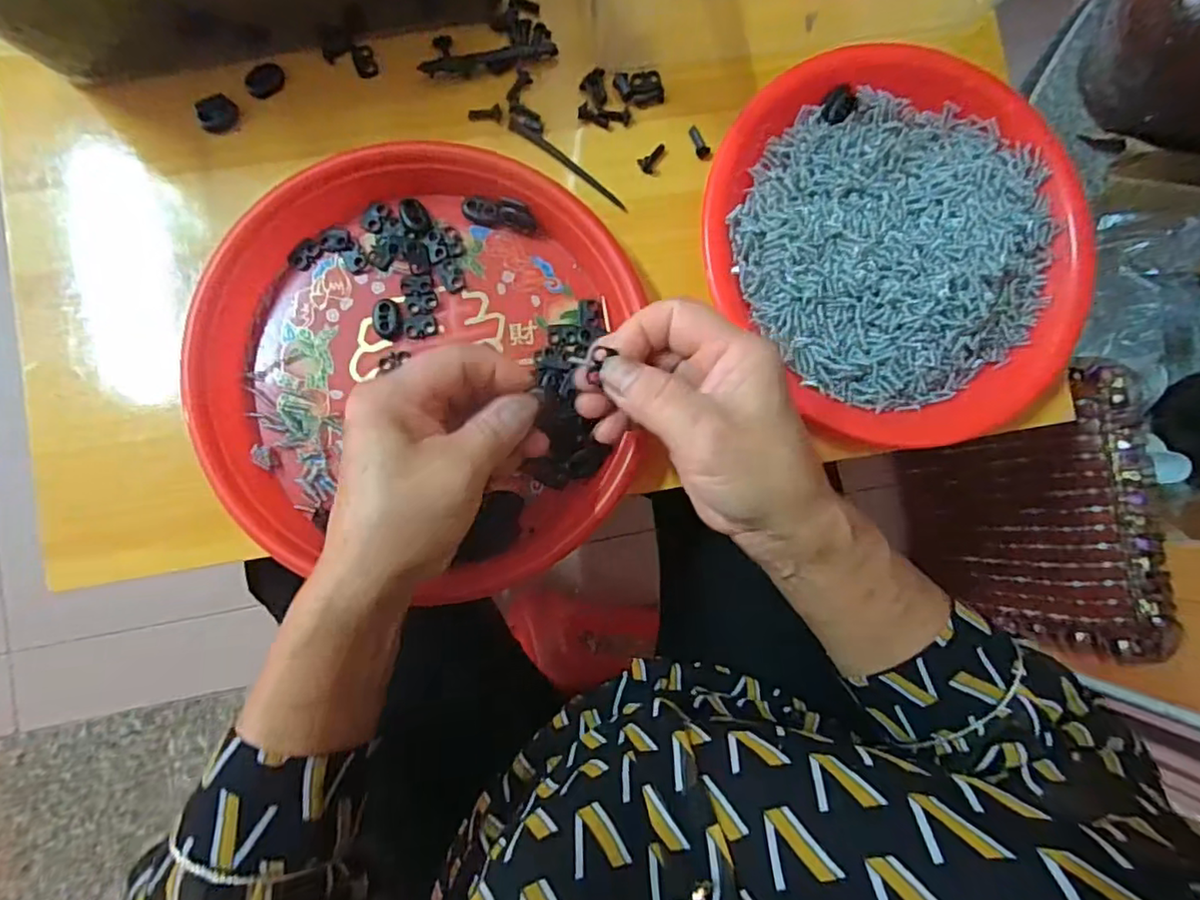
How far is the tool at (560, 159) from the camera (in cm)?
35.5
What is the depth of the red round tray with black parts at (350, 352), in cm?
32.5
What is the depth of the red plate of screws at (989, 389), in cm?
34.8
